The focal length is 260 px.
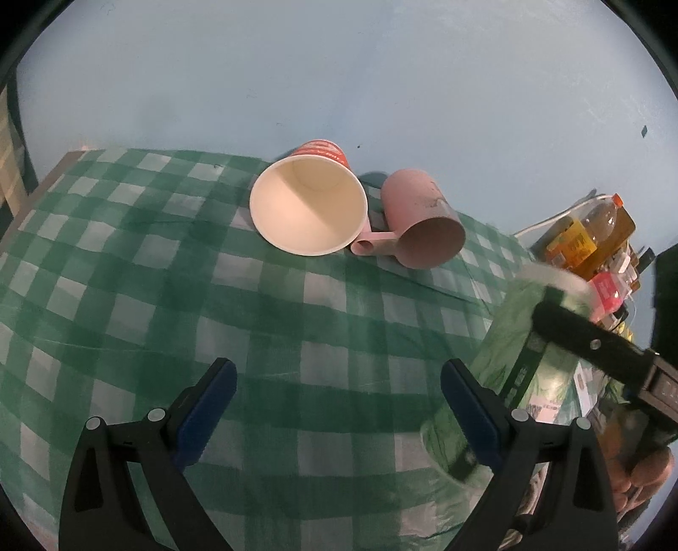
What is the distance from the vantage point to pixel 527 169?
0.310 meters

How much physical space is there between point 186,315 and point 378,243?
6.81 inches

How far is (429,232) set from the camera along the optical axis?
0.273 metres

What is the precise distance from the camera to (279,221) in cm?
21.7

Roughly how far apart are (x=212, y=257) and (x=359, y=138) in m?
0.220

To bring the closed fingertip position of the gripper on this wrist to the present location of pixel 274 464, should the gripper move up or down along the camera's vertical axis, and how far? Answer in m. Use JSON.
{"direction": "down", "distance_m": 0.070}

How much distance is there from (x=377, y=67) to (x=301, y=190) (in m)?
0.163

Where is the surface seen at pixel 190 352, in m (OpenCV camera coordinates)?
(-0.092, 0.042, 0.142)

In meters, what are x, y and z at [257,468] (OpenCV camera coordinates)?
(-0.046, 0.106, 0.119)

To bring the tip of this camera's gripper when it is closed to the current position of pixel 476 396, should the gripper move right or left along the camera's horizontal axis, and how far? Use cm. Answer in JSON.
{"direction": "right", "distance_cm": 5.0}

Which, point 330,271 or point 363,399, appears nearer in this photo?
point 363,399

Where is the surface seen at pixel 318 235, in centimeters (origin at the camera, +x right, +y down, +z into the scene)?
(-1.5, -4.3, 22.4)

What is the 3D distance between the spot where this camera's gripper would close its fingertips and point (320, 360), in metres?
0.049

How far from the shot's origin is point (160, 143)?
230mm

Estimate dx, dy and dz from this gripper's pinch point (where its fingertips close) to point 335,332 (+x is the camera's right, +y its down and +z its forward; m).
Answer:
(0.000, 0.000, 0.062)

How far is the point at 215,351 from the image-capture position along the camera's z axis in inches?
5.90

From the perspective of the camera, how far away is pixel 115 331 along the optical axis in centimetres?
12.5

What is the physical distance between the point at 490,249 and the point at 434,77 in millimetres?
289

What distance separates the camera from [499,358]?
120 mm

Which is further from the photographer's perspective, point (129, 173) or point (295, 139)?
point (295, 139)

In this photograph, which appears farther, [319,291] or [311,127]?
[311,127]

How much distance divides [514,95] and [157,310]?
44.5cm

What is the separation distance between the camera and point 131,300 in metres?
0.141

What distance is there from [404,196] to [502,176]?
230 mm

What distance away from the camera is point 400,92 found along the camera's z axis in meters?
0.227

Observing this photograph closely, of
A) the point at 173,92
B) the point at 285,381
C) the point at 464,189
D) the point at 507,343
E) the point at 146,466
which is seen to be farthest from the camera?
the point at 464,189

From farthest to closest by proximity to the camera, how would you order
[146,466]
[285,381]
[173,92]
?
1. [173,92]
2. [285,381]
3. [146,466]
